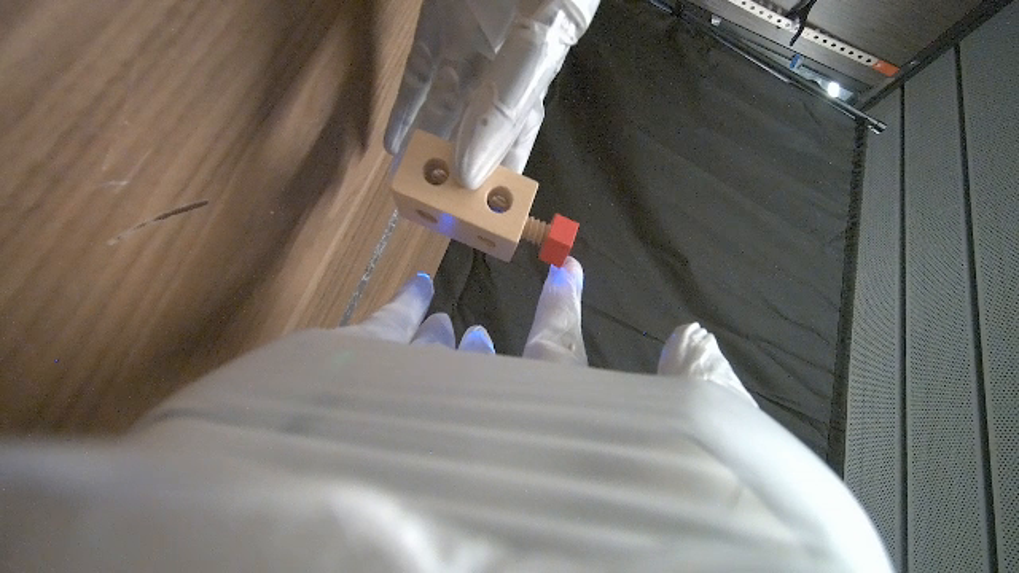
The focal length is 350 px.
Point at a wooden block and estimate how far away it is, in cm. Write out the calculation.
Location: (480, 217)
Edge pixels: (399, 167), (524, 223)
Size in pixels = √((524 - 399)² + (223 - 167)²) = 137 px
Actual size ≈ 5.7 cm
Depth = focal length × actual size / size in pixels = 350 × 5.7 / 137 = 14.6 cm
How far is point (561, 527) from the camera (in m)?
0.052
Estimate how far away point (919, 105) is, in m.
1.548
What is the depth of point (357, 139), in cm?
24.5
